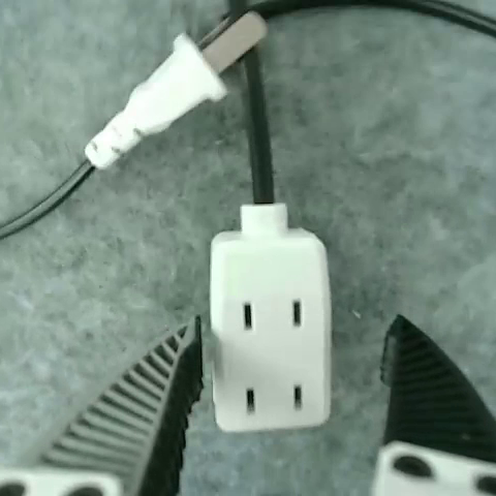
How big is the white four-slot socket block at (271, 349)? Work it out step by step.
Actual span ≈ 6.0 cm
Endpoints: (266, 205), (274, 428)
Span in the image = √((274 − 266)² + (428 − 205)²) = 223 px
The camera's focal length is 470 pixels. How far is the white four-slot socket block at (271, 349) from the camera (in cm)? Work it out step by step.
Distance from the camera = focal length × actual span / span in the image = 470 × 6.0 / 223 = 12.6 cm
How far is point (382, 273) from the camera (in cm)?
14.9
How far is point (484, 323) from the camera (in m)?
0.152
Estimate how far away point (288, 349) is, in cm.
12.2
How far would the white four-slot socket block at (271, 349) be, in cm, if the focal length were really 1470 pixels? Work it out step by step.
Distance from the camera = focal length × actual span / span in the image = 1470 × 6.0 / 223 = 39.6 cm
